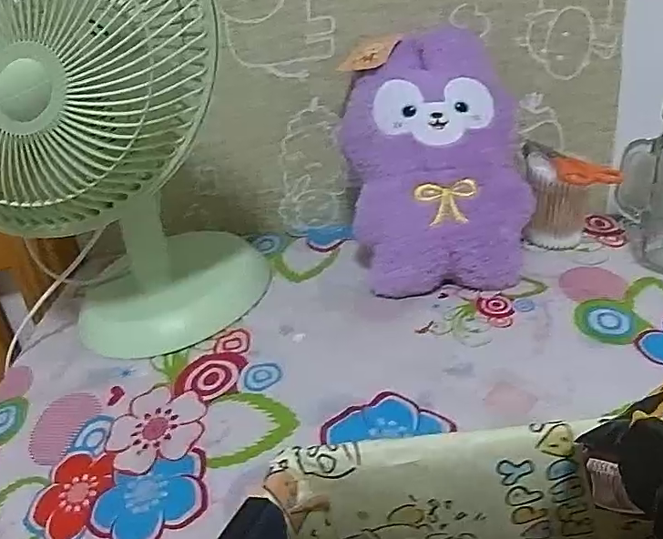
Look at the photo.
Need the camera-distance difference: the green desk fan at pixel [58, 81] minus the paper-covered storage box at pixel [436, 501]. Roughly is fine.

11 cm

Out of the purple plush toy at pixel [436, 174] and point [72, 170], which is closer in?

Point [72, 170]

Estimate depth: point [317, 141]. Roughly is fine.

51 cm

Please tell me the depth of point [11, 303] as seen from the camera. Roughly is fine.

60 cm

How far off is point [165, 472] from whoever took this picture? Roughly is fine.

30 cm

As seen in the photo, which lies farther from the camera: point [260, 269] or point [495, 391]?

Point [260, 269]

From this vantage point, how far off is point [584, 521]? Roughly is fine.

17 cm

